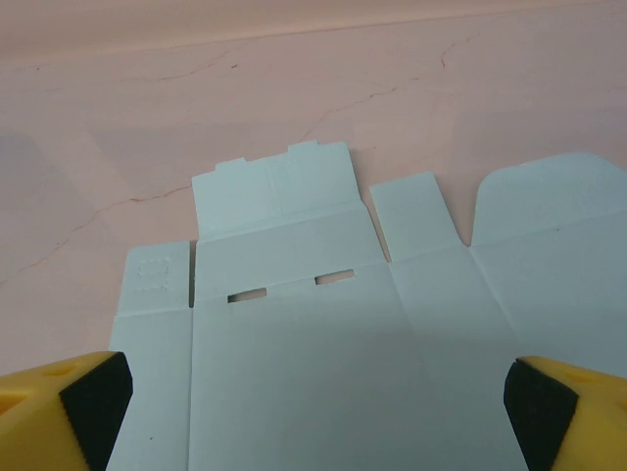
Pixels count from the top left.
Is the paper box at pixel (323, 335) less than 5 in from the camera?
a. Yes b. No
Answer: b
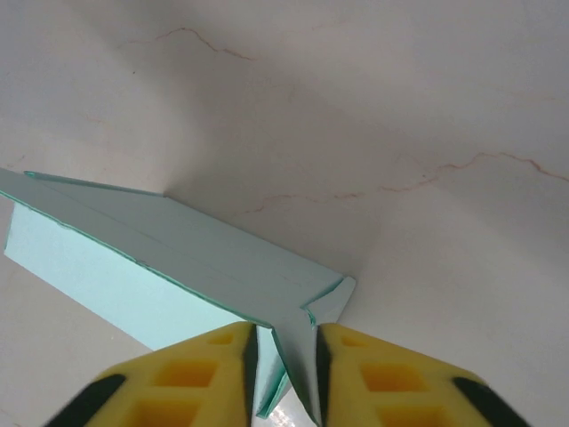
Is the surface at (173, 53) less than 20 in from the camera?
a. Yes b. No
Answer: a
